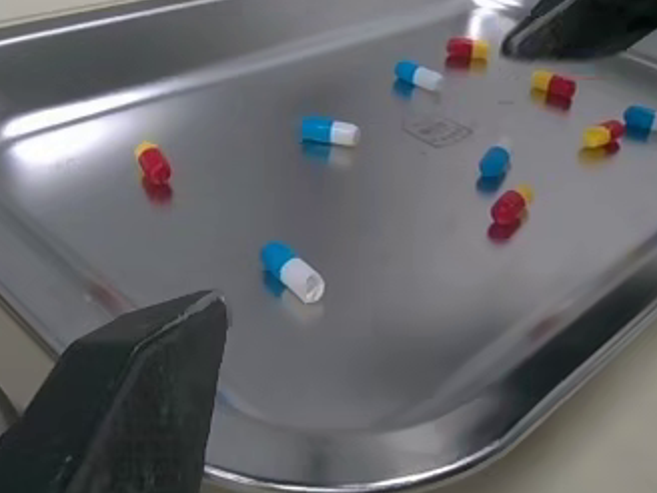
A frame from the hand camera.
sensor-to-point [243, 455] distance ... 12.5 centimetres
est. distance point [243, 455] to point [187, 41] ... 20.6 centimetres
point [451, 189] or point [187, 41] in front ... point [451, 189]
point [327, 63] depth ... 31.5 centimetres
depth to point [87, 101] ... 27.2 centimetres
